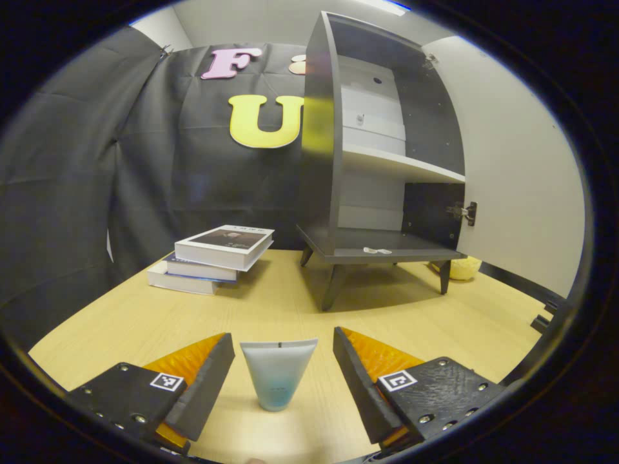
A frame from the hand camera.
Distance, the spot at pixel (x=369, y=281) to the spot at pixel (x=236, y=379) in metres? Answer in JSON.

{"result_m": 0.471}

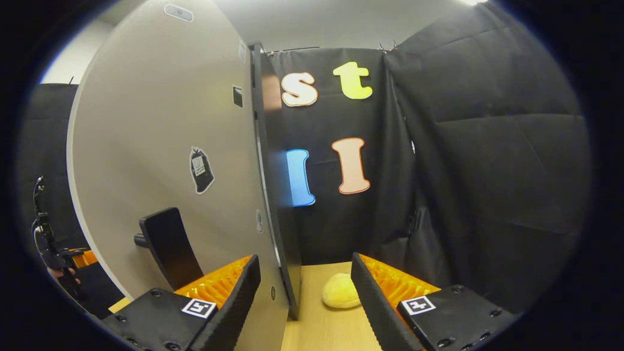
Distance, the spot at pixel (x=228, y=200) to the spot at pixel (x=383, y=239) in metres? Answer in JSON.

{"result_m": 0.959}

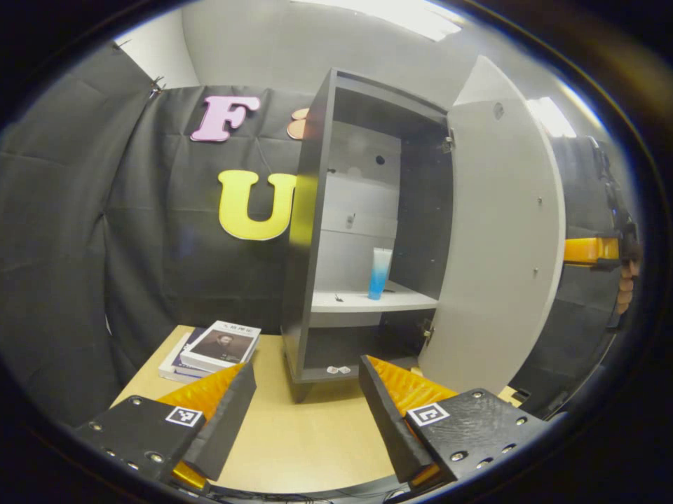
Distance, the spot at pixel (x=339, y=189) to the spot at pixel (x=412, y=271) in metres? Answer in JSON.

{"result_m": 0.408}

